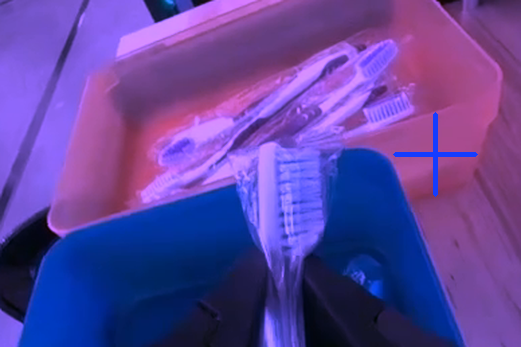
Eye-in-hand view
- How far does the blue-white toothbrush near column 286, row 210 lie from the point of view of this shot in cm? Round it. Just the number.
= 11
